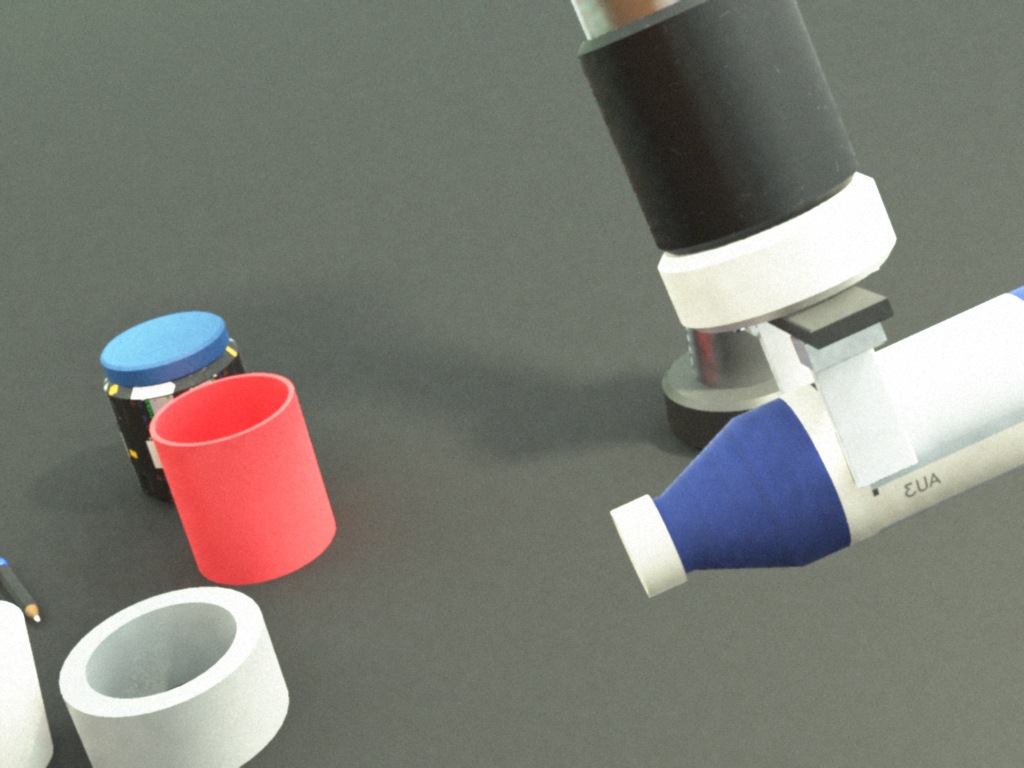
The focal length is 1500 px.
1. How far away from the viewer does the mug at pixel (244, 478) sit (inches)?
~32.7 inches
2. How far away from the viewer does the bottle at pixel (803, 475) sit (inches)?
~17.8 inches
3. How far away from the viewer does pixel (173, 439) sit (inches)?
~34.6 inches
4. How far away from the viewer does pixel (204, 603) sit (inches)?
~29.9 inches
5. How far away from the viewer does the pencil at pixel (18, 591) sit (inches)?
~35.0 inches
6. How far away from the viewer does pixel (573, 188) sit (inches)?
~53.2 inches
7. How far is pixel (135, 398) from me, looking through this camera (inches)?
~36.5 inches
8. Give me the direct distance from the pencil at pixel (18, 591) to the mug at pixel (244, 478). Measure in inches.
~6.8 inches
